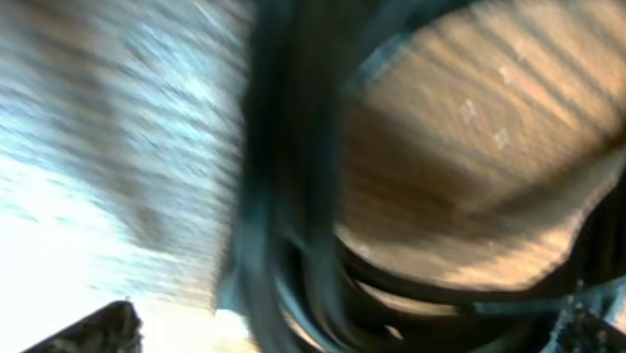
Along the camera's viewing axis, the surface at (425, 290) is 127 mm out.
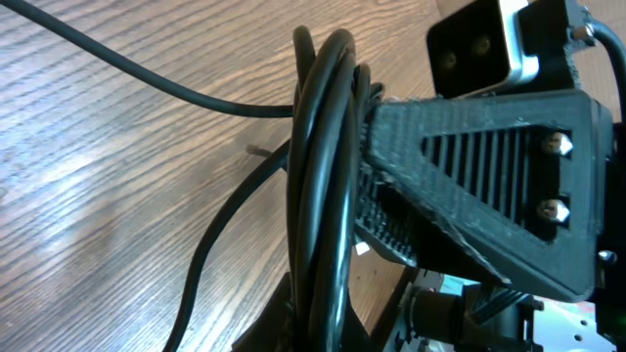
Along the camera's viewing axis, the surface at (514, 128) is 94 mm out.
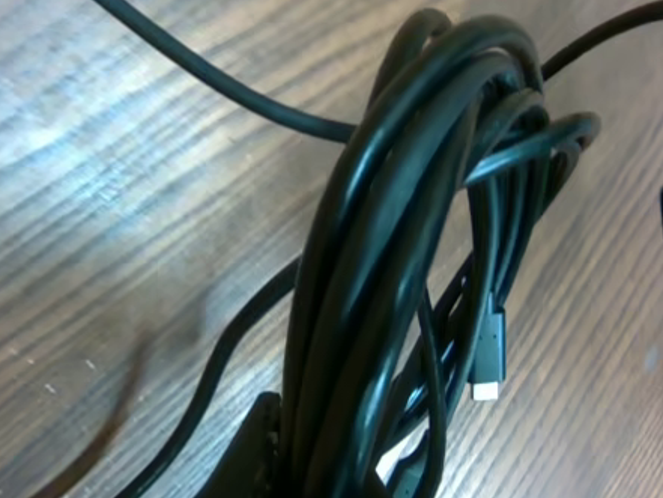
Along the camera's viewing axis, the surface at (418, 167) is 65 mm out.
